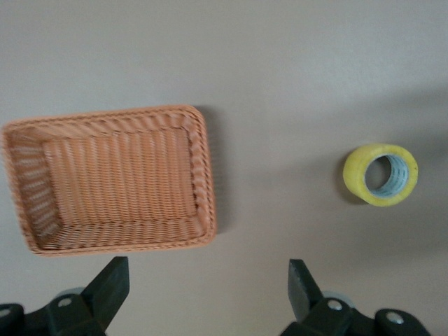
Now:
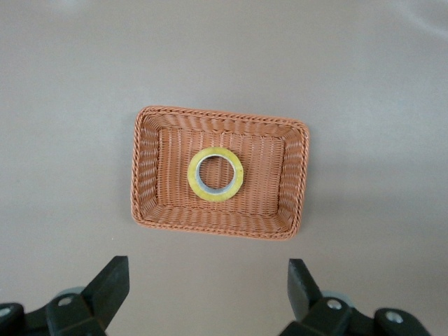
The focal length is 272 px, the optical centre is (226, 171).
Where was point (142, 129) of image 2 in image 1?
[12, 149]
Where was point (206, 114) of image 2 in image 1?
[79, 118]
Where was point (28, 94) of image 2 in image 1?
out of view
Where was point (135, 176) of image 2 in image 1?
[18, 203]
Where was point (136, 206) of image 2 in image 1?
[28, 237]
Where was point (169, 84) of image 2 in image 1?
[42, 89]
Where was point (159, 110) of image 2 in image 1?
[23, 124]
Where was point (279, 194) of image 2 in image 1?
[194, 192]
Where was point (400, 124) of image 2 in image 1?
[320, 84]
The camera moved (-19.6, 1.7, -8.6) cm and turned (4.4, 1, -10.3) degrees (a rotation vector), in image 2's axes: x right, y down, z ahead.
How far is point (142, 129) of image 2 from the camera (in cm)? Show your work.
In image 1: (12, 149)
Lens distortion: small
Corrected for the turn = (12, 149) rotated by (-4.4, -1, 10.3) degrees = (12, 131)
Disparity in x = 12 - 142 = -130 px
Pixels from centre = 12 - 226 = -214 px
Depth = (focal length * move right - pixels from centre * move ahead) / disparity = (272 * (-19.6) - (-214) * (-8.6)) / (-130) = (-5331.2 - 1840.4) / (-130) = -7171.6 / (-130) = 55.2 cm
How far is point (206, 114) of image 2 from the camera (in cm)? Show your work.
In image 1: (79, 118)
Lens distortion: small
Corrected for the turn = (79, 118) rotated by (-4.4, -1, 10.3) degrees = (85, 113)
Disparity in x = 85 - 206 = -121 px
Pixels from centre = 85 - 226 = -141 px
Depth = (focal length * move right - pixels from centre * move ahead) / disparity = (272 * (-19.6) - (-141) * (-8.6)) / (-121) = (-5331.2 - 1212.6) / (-121) = -6543.8 / (-121) = 54.1 cm
